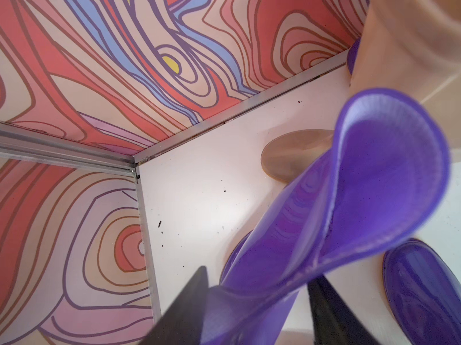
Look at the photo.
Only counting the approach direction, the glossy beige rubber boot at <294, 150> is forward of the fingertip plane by 205 mm.
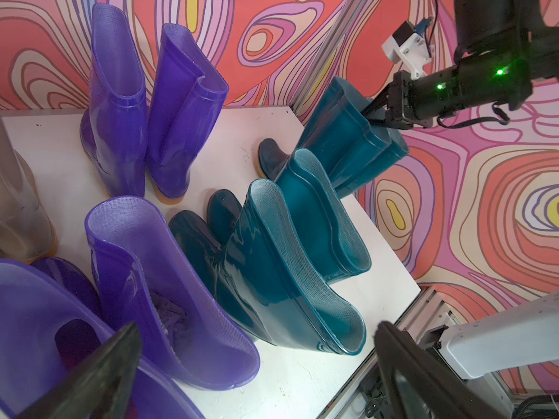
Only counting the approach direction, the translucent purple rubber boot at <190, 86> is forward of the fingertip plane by 302 mm.
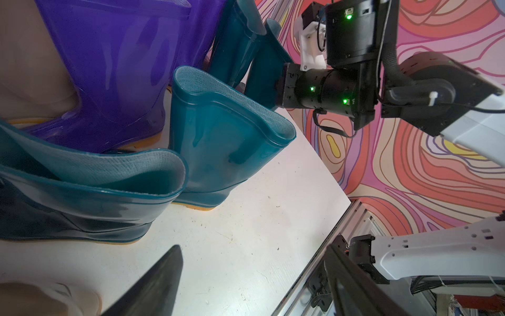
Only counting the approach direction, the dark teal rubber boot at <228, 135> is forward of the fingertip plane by 159 mm.
